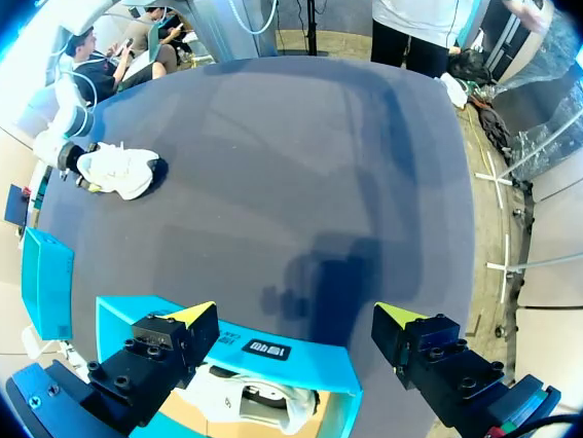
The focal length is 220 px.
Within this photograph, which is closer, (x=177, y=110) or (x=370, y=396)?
(x=370, y=396)

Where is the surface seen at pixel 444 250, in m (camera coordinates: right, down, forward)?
(0.265, 0.053, 0.306)

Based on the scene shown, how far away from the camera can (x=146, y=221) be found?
1.277ft

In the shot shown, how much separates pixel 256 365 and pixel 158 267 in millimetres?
285

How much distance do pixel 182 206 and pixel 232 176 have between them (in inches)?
4.59

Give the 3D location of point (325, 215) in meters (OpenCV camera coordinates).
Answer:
(0.055, -0.006, 0.348)

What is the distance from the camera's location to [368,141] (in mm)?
375

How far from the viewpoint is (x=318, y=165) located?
1.223 ft

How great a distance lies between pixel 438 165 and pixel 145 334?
473 millimetres

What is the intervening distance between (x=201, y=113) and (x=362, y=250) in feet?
1.52

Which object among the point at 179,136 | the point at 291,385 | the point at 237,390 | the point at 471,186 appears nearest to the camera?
the point at 291,385

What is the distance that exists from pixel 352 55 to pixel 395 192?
6.052 feet

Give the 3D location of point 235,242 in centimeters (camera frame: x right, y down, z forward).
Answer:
(-9.3, 3.8, 35.3)

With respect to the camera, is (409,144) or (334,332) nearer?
(334,332)

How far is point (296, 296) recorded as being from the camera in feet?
1.05

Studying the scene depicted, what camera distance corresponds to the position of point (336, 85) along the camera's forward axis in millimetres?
422

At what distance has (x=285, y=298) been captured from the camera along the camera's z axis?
32.0 centimetres

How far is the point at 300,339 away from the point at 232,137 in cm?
39.5

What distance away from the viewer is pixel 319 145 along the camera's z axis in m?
0.38

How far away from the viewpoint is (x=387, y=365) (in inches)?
10.60

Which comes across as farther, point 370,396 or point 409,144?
point 409,144

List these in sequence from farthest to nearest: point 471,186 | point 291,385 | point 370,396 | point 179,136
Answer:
point 179,136 > point 471,186 > point 370,396 > point 291,385

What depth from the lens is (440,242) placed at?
311 millimetres
